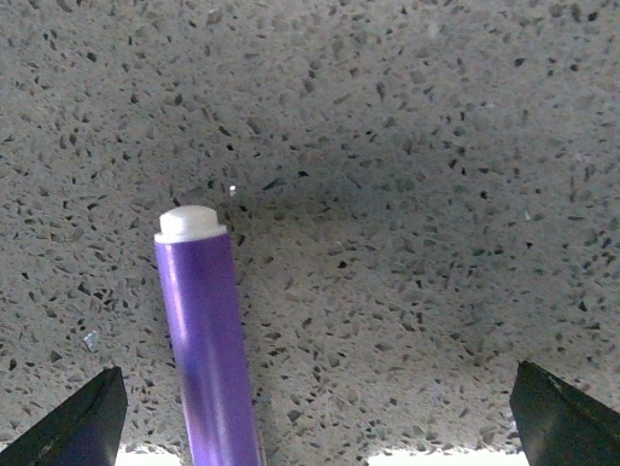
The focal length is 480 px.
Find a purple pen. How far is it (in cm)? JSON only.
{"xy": [192, 245], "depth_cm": 9.5}
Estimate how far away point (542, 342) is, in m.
0.109
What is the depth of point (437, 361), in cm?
11.1
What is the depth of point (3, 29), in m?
0.101
